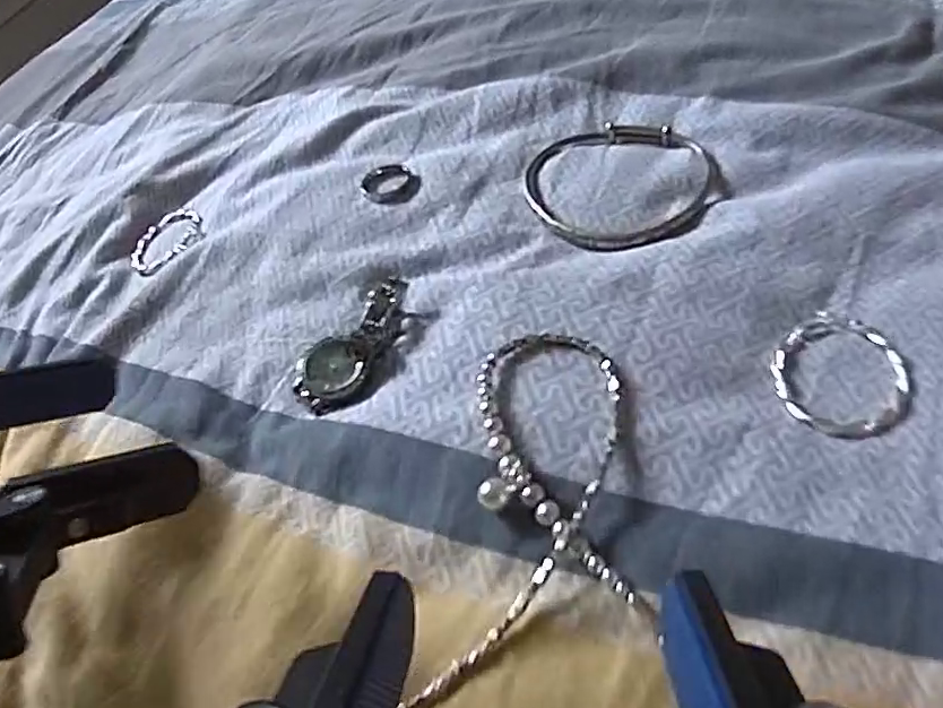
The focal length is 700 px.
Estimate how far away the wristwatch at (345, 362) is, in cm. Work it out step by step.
Physical size ≈ 4.5 cm
Opposite edges: (305, 404), (401, 306)
Apparent size = √((401 − 305)² + (404 − 306)²) = 137 px
Depth = focal length × physical size ÷ apparent size = 700 × 4.5 ÷ 137 = 23.0 cm
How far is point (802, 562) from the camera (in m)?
0.15
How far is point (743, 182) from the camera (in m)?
0.23
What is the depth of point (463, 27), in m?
0.34
